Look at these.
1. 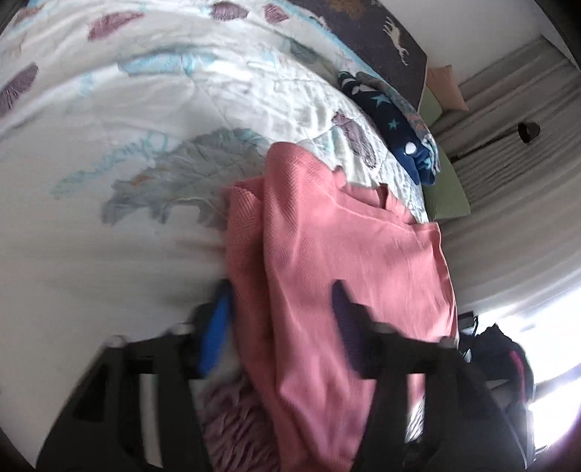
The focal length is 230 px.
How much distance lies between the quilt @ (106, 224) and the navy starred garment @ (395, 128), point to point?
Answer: 51.8 cm.
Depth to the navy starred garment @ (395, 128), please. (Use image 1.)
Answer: 42.2 cm.
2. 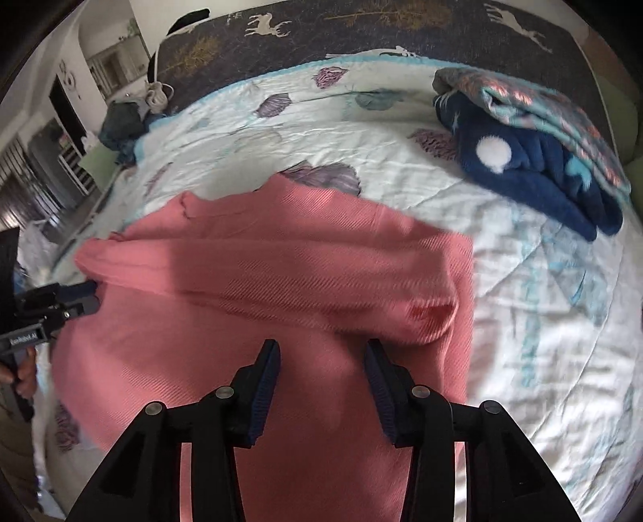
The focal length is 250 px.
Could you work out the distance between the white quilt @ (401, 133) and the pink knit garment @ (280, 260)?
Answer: 24.9 cm.
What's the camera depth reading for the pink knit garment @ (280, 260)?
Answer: 14.2 cm.
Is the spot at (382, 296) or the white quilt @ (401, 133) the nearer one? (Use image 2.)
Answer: The spot at (382, 296).
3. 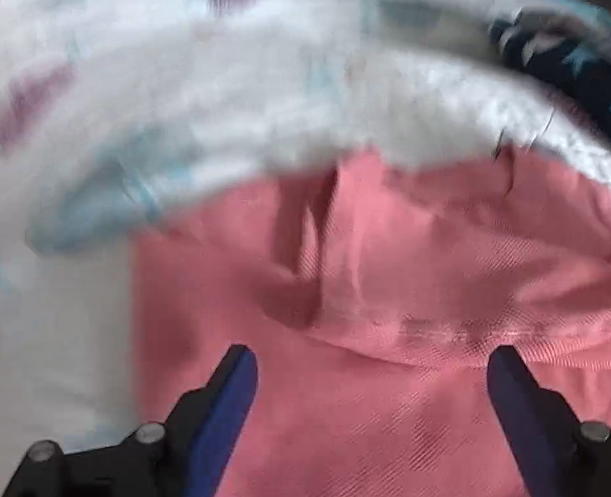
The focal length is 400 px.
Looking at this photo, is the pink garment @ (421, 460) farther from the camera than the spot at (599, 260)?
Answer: No.
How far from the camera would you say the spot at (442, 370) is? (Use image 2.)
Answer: 10.2 cm.
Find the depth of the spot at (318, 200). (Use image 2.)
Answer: 19.5 cm.
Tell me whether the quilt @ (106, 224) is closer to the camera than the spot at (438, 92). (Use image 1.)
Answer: Yes.
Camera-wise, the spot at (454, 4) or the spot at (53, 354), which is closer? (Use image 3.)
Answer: The spot at (53, 354).
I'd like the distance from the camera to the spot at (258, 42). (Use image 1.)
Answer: 28.3 cm.
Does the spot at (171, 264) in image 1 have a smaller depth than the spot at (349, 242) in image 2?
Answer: Yes.
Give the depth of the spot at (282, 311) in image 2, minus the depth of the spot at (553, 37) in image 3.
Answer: -25.6 cm.
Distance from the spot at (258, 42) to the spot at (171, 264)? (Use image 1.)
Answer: 38.8 cm.
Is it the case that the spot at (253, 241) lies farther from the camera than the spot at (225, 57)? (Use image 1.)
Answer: No.
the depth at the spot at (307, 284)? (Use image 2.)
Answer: 13.1 cm.
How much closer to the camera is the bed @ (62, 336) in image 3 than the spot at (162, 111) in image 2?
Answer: 56.9 cm.
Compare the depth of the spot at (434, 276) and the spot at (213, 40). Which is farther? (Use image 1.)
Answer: The spot at (434, 276).
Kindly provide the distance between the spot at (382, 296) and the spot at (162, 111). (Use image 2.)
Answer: 123.8 cm.
